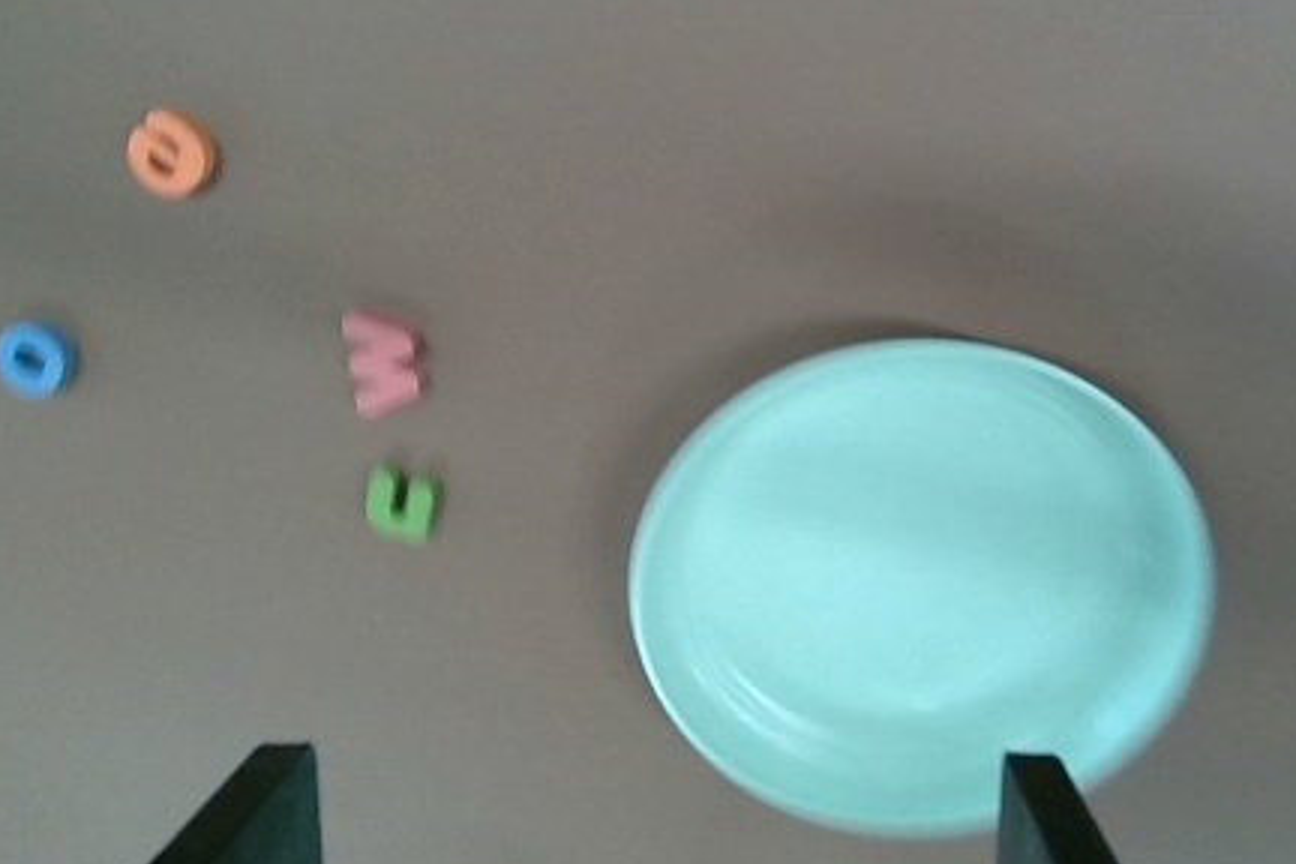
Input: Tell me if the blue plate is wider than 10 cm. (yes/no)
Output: Yes.
